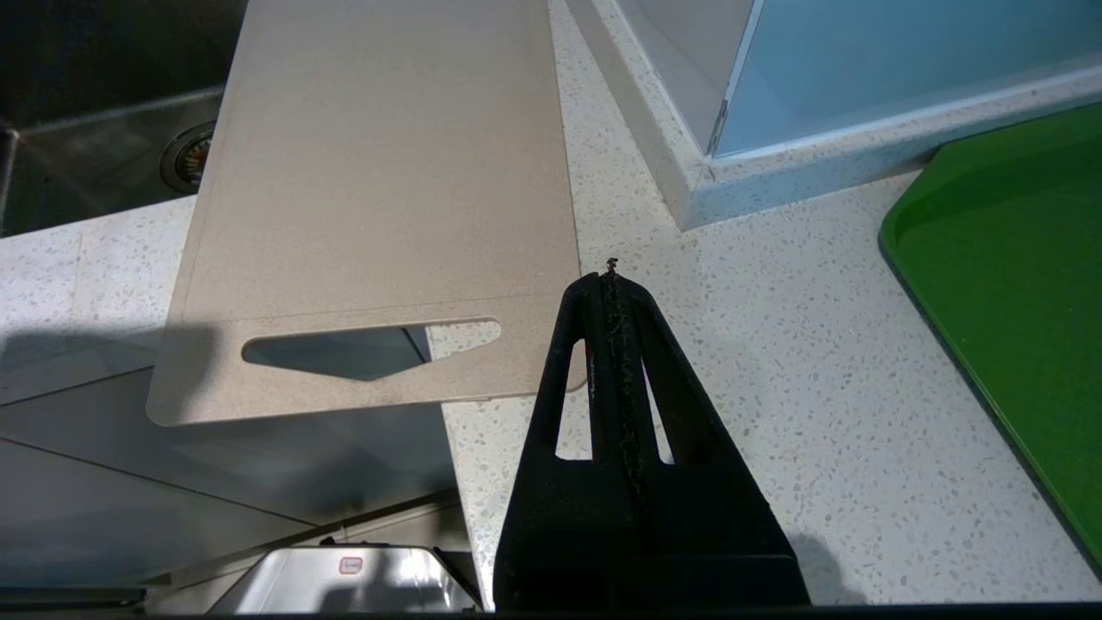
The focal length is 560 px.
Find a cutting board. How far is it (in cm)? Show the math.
Pixel: (379, 171)
Edges: (194, 213), (573, 213)
Apparent size = 573 - 194 = 379 px
Actual size: about 25.1 cm
Depth = focal length * actual size / apparent size = 560 * 25.1 / 379 = 37.1 cm
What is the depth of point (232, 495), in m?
0.671
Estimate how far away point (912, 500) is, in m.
0.269
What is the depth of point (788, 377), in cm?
30.4
